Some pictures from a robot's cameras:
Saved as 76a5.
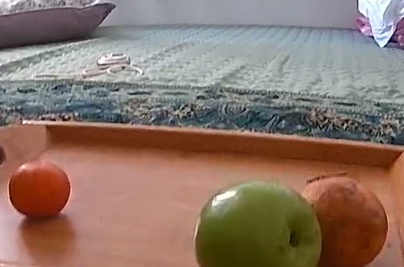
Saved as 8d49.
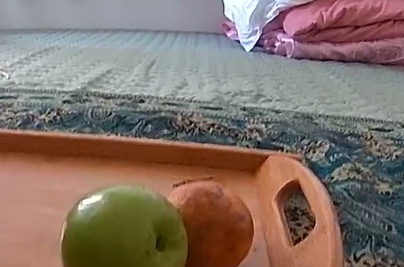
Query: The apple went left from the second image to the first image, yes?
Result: No
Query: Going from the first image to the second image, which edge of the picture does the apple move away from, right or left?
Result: Right
